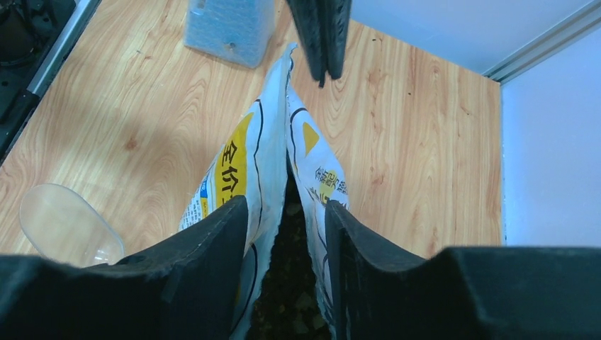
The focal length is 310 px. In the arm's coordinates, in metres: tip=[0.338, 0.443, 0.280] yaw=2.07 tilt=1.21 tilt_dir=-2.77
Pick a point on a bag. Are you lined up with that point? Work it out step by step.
Bag: pixel (246, 173)
Going straight down, the gripper lands at: (226, 243)
Offset right in the picture ≈ -0.017 m (measured parallel to the ground, though from here the point appears right of the landing spot)
Offset up in the picture ≈ 0.019 m
Picture right, in the arm's axes = (cos(yaw), sin(yaw)) = (cos(2.07), sin(2.07)) = (-0.479, 0.878)
Picture up, in the arm's axes = (-sin(yaw), cos(yaw)) = (-0.878, -0.479)
Move = offset right * picture right + offset up * picture up = -0.017 * (-0.479, 0.878) + 0.019 * (-0.878, -0.479) = (-0.009, -0.024) m
New position = tip + move = (0.338, 0.443) + (-0.009, -0.024) = (0.329, 0.419) m
Length of the move = sqrt((-0.009)^2 + (-0.024)^2) = 0.026 m
Lined up (within 0.02 m)? 0.026 >= 0.02, so no
